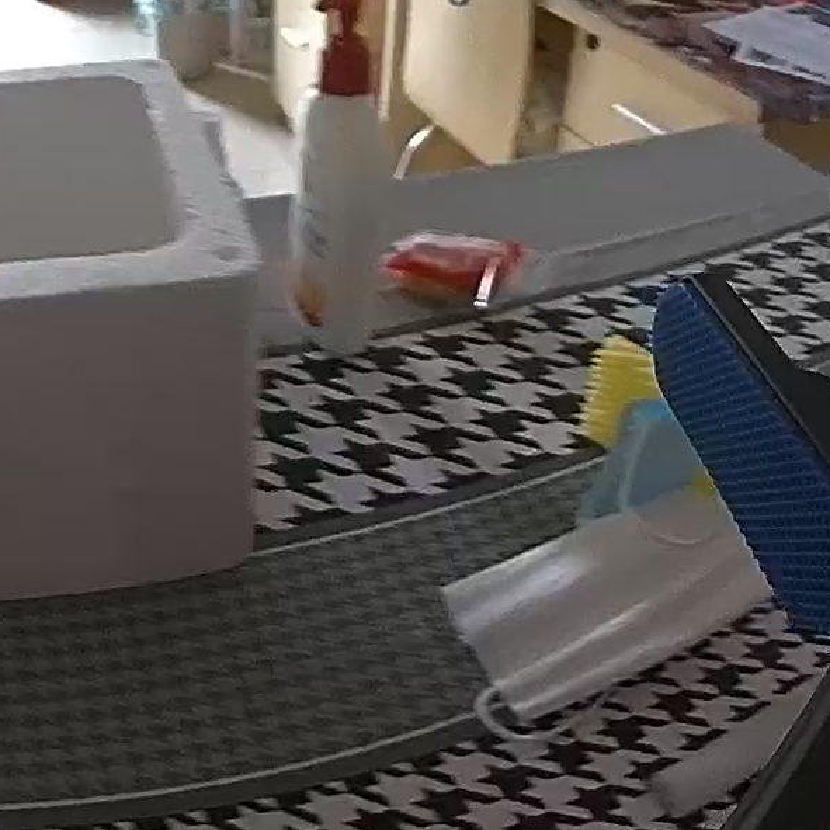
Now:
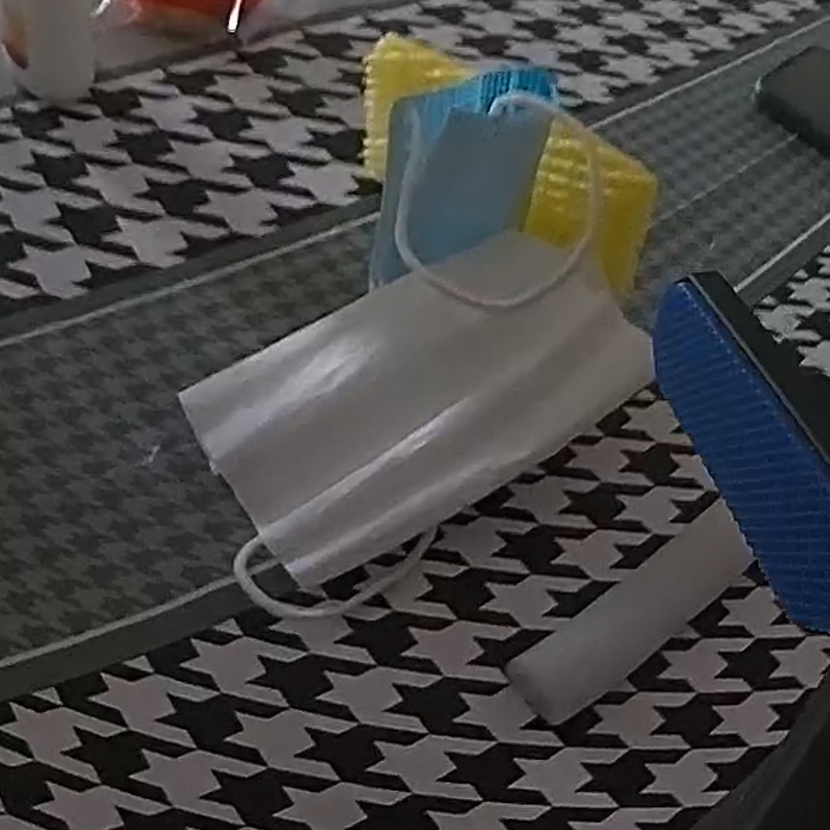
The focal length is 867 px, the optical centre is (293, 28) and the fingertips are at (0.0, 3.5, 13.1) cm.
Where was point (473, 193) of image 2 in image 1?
[670, 463]
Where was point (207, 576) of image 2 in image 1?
[455, 711]
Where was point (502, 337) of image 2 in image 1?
[676, 562]
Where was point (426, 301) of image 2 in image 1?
[628, 536]
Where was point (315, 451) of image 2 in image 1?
[538, 633]
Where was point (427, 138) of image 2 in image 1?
[645, 429]
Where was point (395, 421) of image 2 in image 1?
[594, 615]
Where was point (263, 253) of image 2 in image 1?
[502, 489]
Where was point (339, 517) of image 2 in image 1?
[549, 676]
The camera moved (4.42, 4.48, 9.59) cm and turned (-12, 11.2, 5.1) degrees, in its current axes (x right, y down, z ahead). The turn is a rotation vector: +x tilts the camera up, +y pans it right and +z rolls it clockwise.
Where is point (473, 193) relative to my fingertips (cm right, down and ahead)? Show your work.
Match in image 1: (670, 463)
Lens distortion: too large to triangulate
Depth ≈ 21.6 cm
Right of the camera = (x − centre x) × depth / focal length = (473 − 293) × 21.6 / 867 = 4.5 cm
Down from the camera = (y − centre y) × depth / focal length = (193 − 28) × 21.6 / 867 = 4.1 cm
From the fingertips = (right, down, depth) − fingertips = (4.5, 4.1, 21.6) − (0.0, 3.5, 13.1) = (4.5, 0.6, 8.5) cm
Between the fingers? no
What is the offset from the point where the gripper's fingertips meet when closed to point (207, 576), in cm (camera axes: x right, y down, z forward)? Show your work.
Match in image 1: (455, 711)
Lens distortion: too large to triangulate
Depth ≈ 17.4 cm
Right of the camera ≈ -2.0 cm
Down from the camera ≈ 12.9 cm
From the fingertips = (right, down, depth) − fingertips = (-2.0, 12.9, 17.4) − (0.0, 3.5, 13.1) = (-2.0, 9.4, 4.3) cm
Between the fingers? no
